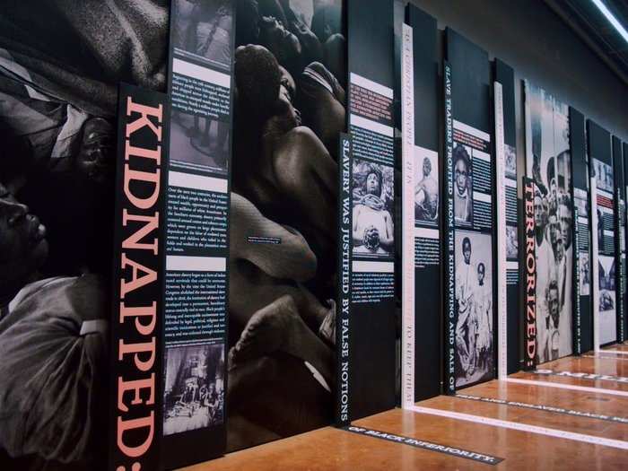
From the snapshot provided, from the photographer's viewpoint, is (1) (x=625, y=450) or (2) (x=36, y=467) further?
(1) (x=625, y=450)

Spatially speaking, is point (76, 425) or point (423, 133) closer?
point (76, 425)

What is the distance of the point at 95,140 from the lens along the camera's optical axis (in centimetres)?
292

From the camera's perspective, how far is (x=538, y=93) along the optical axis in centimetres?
785

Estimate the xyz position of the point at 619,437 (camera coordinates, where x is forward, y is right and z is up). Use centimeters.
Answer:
(399, 211, -140)

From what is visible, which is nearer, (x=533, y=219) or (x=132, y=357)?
(x=132, y=357)

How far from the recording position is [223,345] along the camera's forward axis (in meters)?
3.39

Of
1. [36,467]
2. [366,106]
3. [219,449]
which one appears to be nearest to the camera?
[36,467]

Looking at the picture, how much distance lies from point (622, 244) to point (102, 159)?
32.6 ft

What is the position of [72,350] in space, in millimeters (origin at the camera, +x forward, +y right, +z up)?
(2801, -1173, -557)

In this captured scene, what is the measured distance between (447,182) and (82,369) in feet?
12.6

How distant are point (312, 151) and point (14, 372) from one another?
241 cm

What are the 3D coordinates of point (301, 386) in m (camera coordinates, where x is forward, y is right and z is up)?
(4.00, -0.08, -1.04)

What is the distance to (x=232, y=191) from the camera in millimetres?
3562

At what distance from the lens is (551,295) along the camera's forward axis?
765cm

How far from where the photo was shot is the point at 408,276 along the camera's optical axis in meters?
4.96

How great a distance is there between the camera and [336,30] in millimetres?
4441

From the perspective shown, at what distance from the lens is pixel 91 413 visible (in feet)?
9.29

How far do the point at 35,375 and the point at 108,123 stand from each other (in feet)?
4.21

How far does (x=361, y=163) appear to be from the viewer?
14.8ft

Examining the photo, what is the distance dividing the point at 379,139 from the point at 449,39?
181cm

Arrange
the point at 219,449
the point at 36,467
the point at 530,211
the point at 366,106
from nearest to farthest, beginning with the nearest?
1. the point at 36,467
2. the point at 219,449
3. the point at 366,106
4. the point at 530,211

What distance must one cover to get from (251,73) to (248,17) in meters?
0.35
